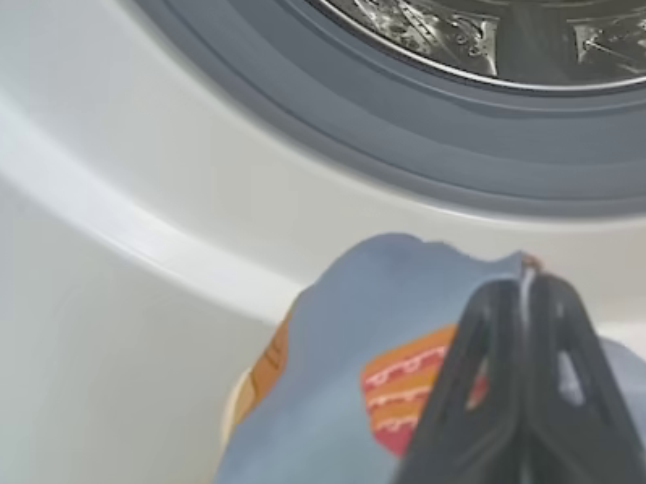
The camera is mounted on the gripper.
Looking at this photo, is pixel (297,15) farther from the camera than pixel (187,468)? Reply YES or NO.
Answer: NO.
Can you tell how far pixel (144,188) is from the camera? Reply in plain English.
Answer: From the viewpoint of this photo, pixel (144,188) is 326 mm away.
How far away from the viewer does pixel (177,261) sit? Reply in plain English.
Answer: In camera coordinates, pixel (177,261) has a depth of 341 mm.
Estimate the true distance between pixel (515,191) and pixel (144,188). Reply in plain English.
Answer: Pixel (144,188) lies at a distance from pixel (515,191) of about 139 mm.
